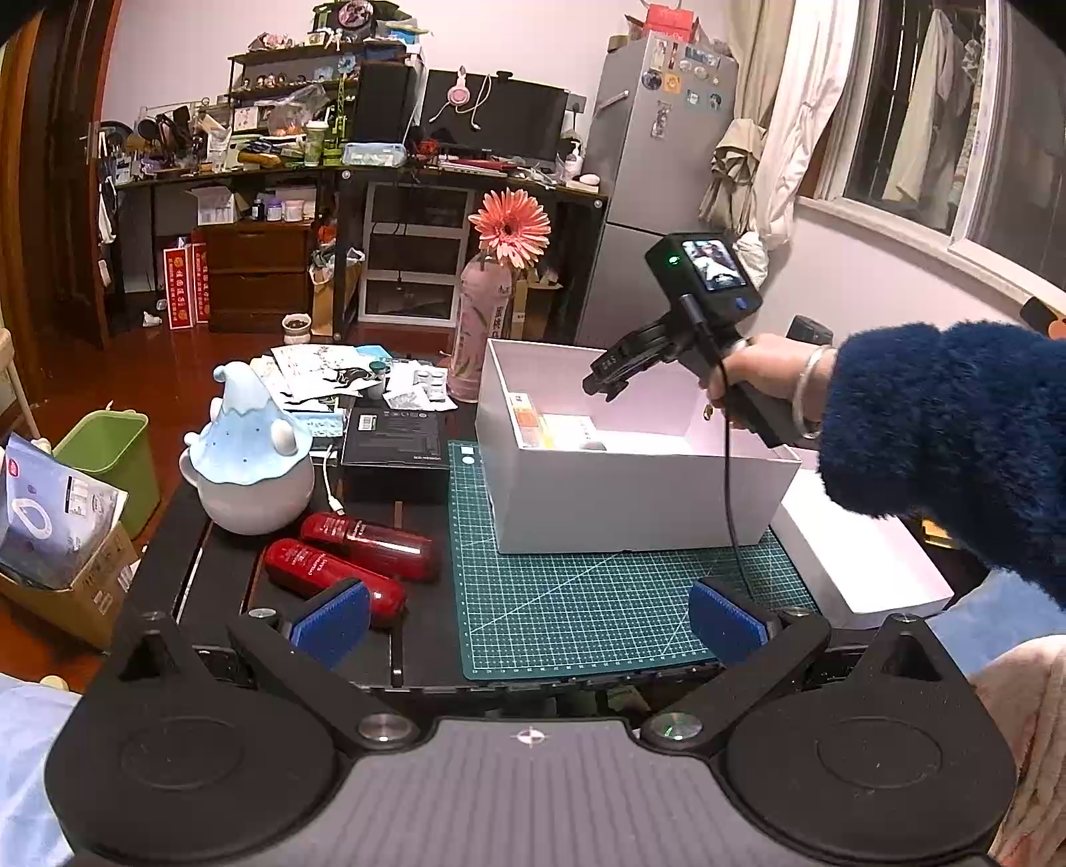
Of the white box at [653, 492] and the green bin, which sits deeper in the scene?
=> the green bin
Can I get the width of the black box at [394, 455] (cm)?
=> 10.0cm
